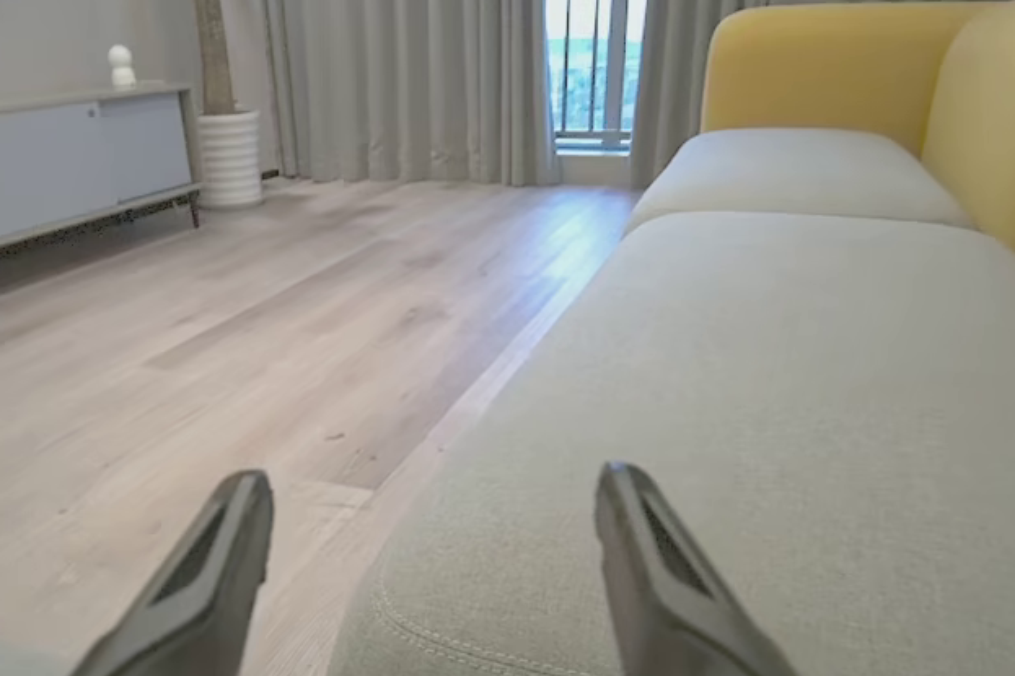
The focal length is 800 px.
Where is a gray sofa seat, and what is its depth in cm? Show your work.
Position in the image: (831, 188)
Edge pixels: (656, 178), (930, 176)
Size in pixels = sqrt((930 - 656)**2 + (178 - 176)**2) = 274 px
Real size ~ 50.9 cm
Distance from the camera = focal length * real size / size in pixels = 800 * 50.9 / 274 = 148.6 cm
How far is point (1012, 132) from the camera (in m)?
1.29
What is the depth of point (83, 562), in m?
1.09
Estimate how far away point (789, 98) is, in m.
2.22
